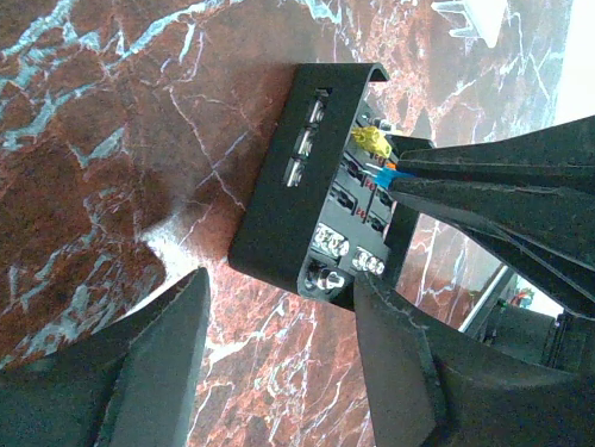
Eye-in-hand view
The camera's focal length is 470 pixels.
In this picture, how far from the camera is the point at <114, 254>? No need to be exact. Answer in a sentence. It's roughly 133 mm from the lens.
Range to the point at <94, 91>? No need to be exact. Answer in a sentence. Its depth is about 118 mm.
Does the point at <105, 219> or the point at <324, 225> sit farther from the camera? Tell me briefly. Looks like the point at <324, 225>.
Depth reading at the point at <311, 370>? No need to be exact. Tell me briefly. Around 241 mm.
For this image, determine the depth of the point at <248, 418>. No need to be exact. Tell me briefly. Looks like 205 mm.
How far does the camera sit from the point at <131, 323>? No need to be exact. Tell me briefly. Somewhere near 98 mm.
